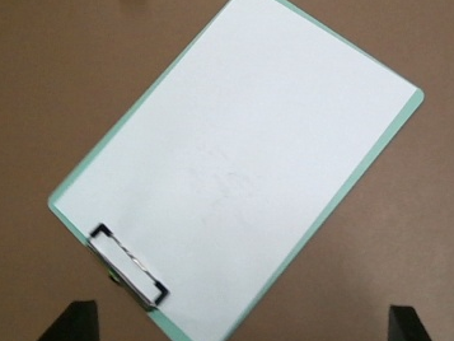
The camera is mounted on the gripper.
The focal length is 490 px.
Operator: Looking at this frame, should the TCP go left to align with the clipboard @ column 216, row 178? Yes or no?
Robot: Yes
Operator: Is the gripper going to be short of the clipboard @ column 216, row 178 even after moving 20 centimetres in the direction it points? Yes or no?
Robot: Yes
